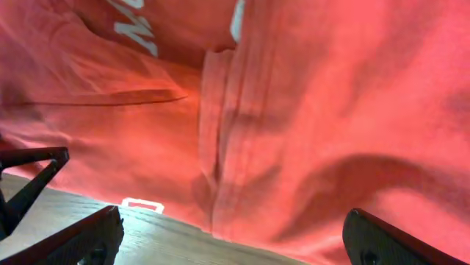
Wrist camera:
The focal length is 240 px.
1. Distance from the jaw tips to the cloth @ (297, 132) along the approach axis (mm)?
About 74 mm.
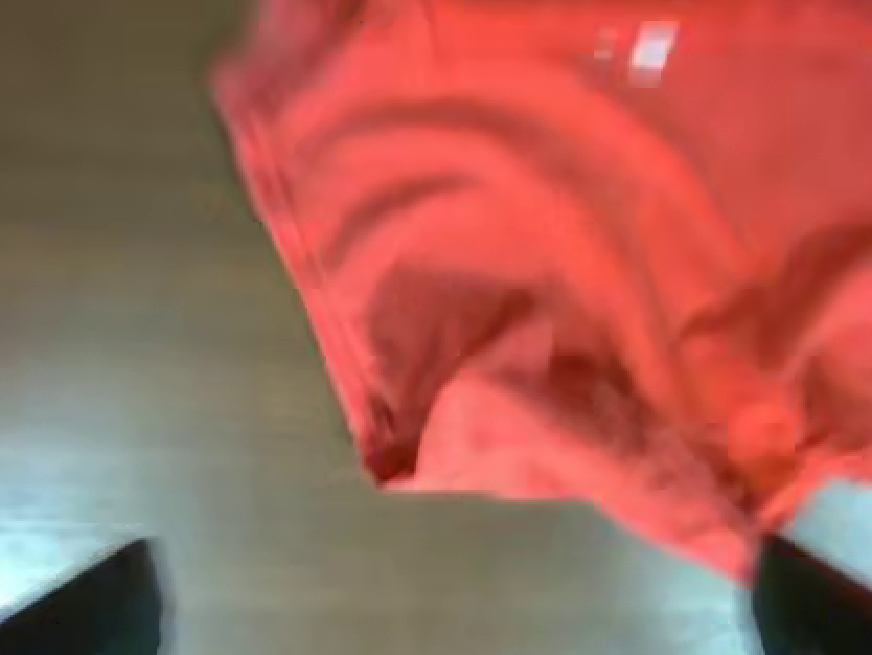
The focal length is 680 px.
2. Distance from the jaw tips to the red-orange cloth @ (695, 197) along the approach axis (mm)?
About 232 mm.
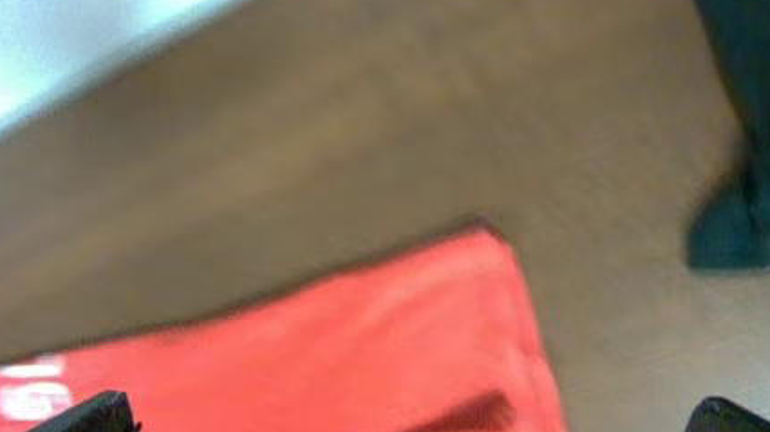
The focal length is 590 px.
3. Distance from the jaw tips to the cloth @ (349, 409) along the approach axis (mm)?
About 228 mm.
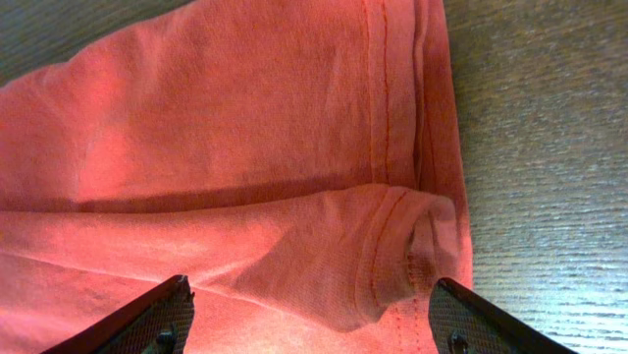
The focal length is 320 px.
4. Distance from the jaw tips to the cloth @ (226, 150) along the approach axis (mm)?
About 51 mm.
